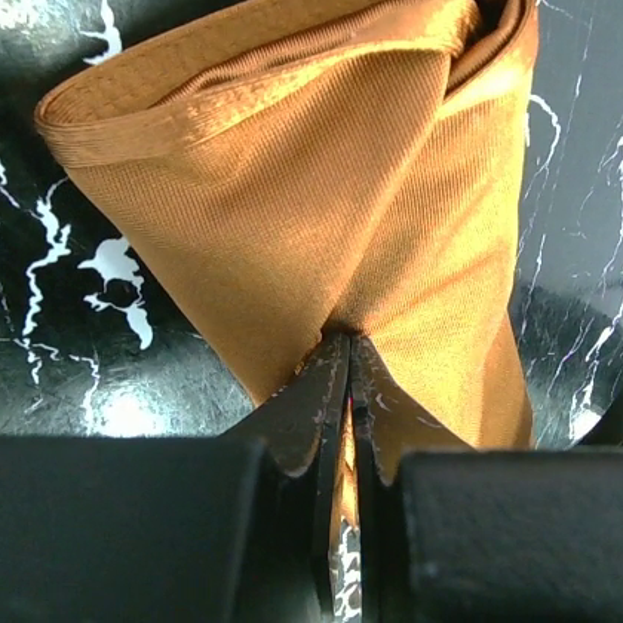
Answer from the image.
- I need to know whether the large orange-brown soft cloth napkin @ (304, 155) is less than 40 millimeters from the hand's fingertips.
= No
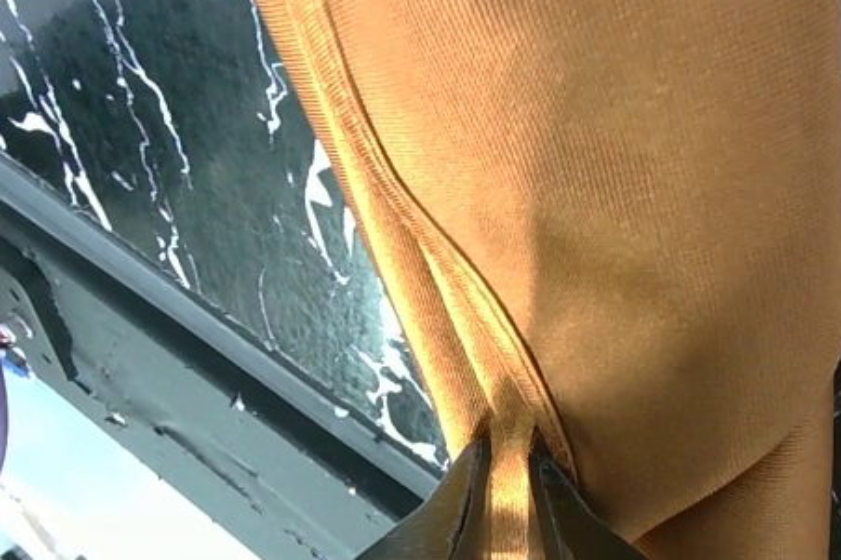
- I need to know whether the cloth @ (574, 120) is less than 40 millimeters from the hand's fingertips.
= No
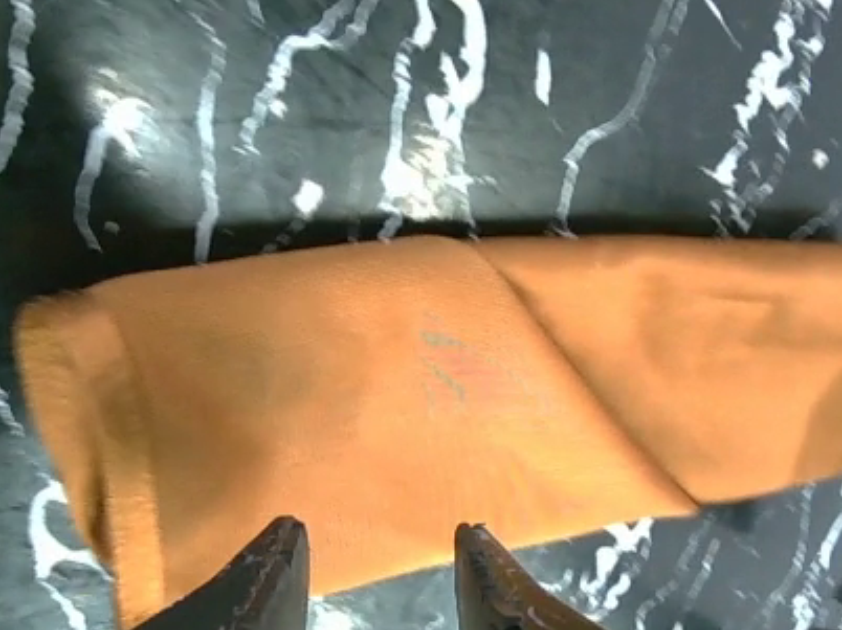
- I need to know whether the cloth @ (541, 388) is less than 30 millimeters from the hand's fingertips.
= No
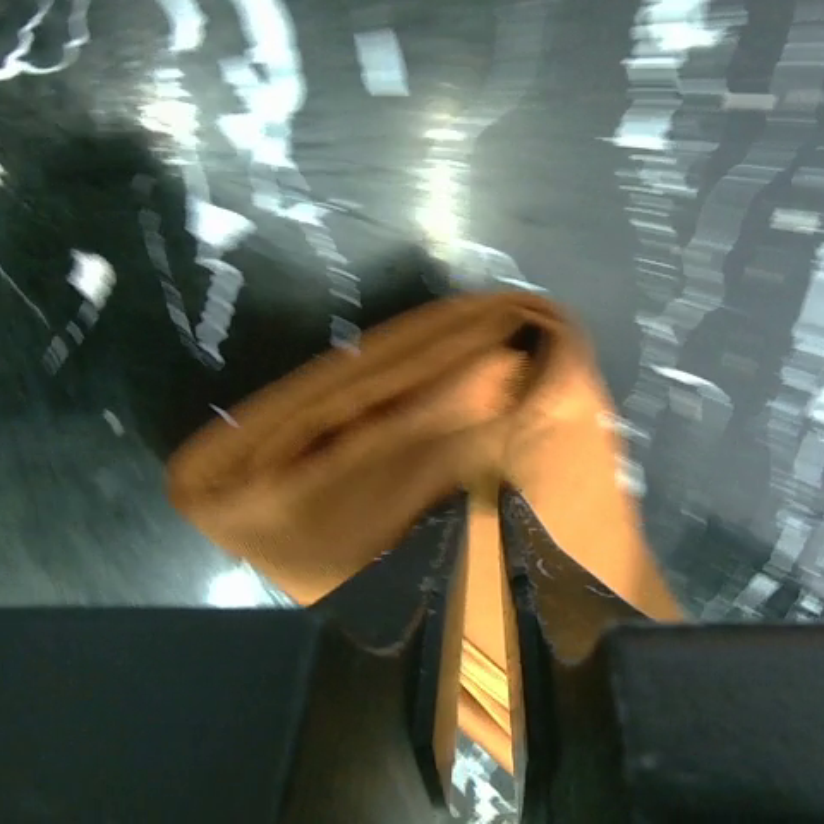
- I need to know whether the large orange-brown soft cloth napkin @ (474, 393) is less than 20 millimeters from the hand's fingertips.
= No
